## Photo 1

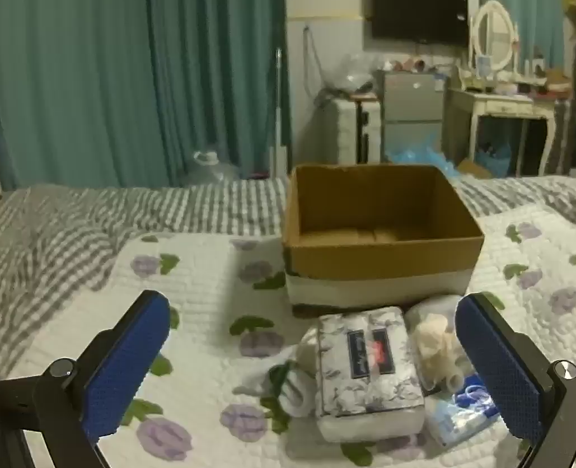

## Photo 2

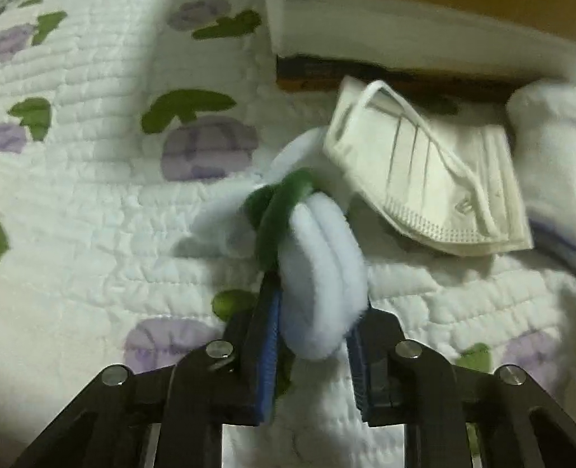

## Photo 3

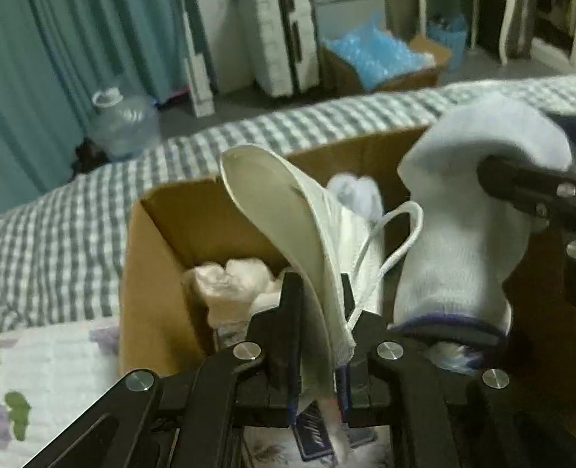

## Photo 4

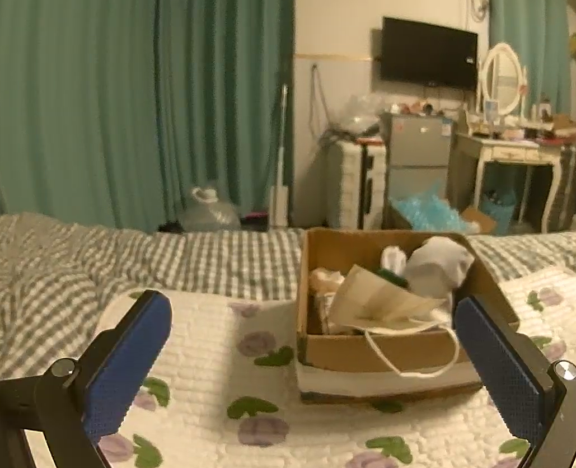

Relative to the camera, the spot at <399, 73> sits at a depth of 1.97 metres.
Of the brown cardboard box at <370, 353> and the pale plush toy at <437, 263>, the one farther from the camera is the pale plush toy.
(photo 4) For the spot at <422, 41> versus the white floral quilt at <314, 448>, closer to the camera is the white floral quilt at <314, 448>.
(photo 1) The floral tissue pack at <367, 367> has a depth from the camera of 0.27 metres.
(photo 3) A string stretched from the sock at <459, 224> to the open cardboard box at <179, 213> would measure 0.14 metres.
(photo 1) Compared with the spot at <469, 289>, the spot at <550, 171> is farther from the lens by 1.58 metres.
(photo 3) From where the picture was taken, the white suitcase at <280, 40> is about 1.44 metres away.
